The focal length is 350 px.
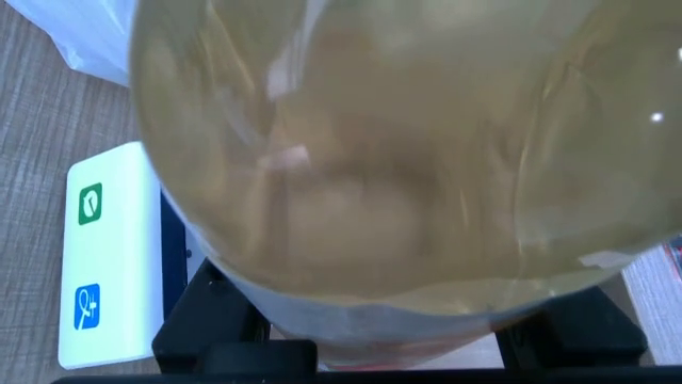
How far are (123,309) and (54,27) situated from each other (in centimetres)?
13.2

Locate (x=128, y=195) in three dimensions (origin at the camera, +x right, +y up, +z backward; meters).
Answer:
(-0.086, -0.003, -0.140)

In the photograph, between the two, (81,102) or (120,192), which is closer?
(120,192)

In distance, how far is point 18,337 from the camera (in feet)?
0.461

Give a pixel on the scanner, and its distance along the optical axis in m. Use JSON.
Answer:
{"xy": [112, 256], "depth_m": 0.134}

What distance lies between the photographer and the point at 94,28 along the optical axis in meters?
0.150

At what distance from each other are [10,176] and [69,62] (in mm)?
66

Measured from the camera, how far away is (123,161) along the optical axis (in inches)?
5.61

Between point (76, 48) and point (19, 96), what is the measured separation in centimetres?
3.5

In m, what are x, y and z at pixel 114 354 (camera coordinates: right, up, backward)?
(-0.080, -0.059, -0.122)

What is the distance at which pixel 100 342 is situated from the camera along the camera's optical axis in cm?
12.5

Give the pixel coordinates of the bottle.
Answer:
(405, 149)

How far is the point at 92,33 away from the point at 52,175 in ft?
0.230

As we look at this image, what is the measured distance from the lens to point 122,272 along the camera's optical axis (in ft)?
0.430

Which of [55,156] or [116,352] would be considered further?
[55,156]

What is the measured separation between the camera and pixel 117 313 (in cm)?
12.6

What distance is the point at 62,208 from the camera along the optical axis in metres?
0.166

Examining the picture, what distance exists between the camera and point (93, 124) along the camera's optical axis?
0.189 metres
